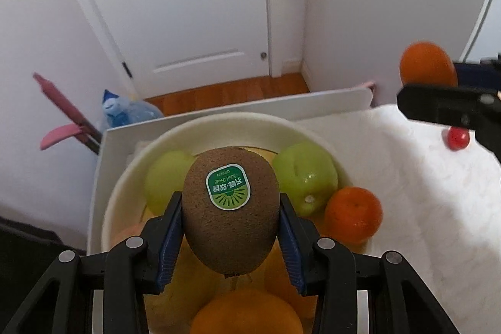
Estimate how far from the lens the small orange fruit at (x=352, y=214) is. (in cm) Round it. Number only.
12
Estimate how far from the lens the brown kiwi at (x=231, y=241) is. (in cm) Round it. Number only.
8
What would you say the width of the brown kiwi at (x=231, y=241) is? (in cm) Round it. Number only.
4
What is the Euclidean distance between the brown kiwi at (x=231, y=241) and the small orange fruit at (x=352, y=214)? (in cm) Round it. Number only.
8
